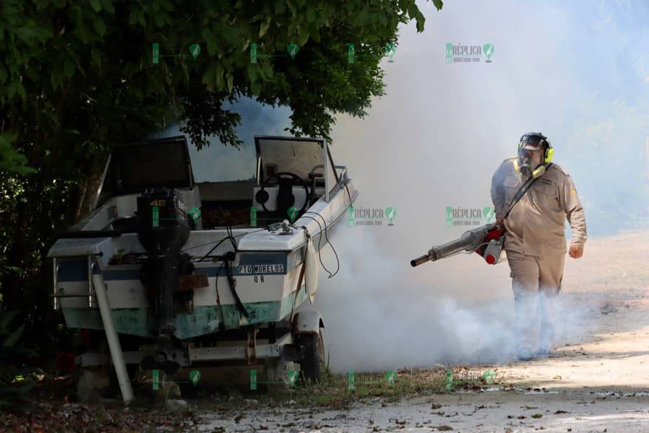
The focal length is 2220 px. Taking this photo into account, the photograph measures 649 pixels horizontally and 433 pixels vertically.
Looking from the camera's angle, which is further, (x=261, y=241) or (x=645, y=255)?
(x=645, y=255)

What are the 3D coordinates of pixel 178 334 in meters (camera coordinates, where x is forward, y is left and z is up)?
(19.66, 1.29, -1.04)

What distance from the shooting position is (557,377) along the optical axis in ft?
70.2

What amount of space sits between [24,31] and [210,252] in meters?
4.86

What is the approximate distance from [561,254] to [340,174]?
3.70 m

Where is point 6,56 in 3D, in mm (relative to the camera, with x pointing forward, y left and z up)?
(16703, 2387, 1200)

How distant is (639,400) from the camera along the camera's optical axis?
1833cm

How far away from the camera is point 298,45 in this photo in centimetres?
2077

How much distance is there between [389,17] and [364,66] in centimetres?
1454

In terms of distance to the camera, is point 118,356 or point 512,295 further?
point 512,295

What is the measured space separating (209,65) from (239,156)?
12.3m

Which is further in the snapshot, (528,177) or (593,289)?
(593,289)

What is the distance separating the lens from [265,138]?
2734 cm

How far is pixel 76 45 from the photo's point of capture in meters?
19.4

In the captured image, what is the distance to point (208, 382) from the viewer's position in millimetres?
22406

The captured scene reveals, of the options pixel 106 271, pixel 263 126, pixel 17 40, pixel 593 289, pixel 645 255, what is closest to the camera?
pixel 17 40

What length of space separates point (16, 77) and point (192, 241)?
4556 mm

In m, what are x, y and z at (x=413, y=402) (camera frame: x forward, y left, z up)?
(19.19, -0.77, -1.60)

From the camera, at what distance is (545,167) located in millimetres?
25359

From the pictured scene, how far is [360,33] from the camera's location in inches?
865

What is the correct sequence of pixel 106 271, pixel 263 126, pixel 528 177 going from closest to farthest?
pixel 106 271 < pixel 528 177 < pixel 263 126

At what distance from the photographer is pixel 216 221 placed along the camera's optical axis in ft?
84.2

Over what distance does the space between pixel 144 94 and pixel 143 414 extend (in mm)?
4654
